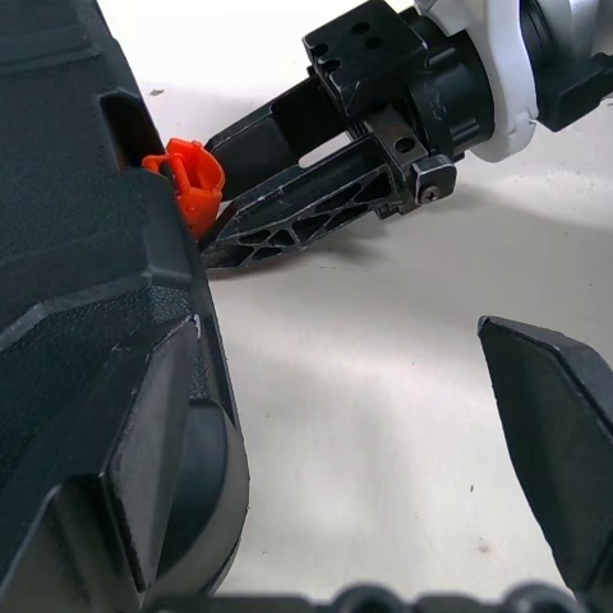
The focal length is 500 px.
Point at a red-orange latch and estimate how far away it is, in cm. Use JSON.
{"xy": [196, 171], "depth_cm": 17.3}
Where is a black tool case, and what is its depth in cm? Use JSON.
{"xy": [72, 478], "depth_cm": 5.9}
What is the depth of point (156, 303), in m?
0.115
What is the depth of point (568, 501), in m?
0.073
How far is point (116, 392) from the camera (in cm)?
7.0
